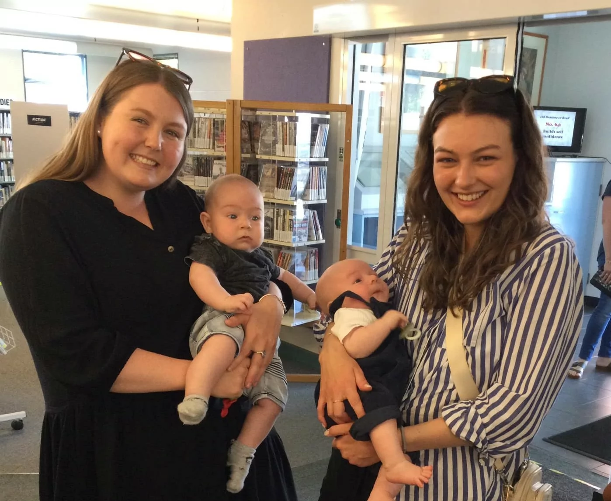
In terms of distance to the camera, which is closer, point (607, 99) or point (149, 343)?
point (149, 343)

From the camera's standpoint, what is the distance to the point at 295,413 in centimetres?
414

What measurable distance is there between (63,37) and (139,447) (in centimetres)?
1101

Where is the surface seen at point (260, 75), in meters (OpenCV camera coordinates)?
(-0.44, -1.72, 5.45)

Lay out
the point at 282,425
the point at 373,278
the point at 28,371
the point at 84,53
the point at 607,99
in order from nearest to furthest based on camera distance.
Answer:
the point at 373,278 → the point at 282,425 → the point at 28,371 → the point at 607,99 → the point at 84,53

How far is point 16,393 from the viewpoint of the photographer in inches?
172

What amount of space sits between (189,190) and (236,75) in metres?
4.43

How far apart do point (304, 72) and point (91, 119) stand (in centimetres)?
401

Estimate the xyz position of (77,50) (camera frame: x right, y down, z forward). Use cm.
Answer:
(-456, -400, 1107)

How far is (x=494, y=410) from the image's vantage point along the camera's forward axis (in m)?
1.17

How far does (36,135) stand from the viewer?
6242 mm

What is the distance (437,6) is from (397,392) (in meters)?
3.43

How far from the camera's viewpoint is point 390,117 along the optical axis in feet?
15.4

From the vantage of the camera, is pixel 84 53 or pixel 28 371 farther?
pixel 84 53

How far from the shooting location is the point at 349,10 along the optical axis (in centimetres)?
455

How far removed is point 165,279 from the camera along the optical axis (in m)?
1.41

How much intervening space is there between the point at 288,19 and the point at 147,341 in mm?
4479

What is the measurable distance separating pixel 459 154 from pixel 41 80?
38.5ft

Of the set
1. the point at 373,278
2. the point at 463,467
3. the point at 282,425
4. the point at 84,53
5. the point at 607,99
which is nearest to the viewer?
the point at 463,467

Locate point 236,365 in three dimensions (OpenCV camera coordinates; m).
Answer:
(-0.18, 0.30, 1.45)

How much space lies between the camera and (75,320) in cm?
122

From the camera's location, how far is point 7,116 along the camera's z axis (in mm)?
9359
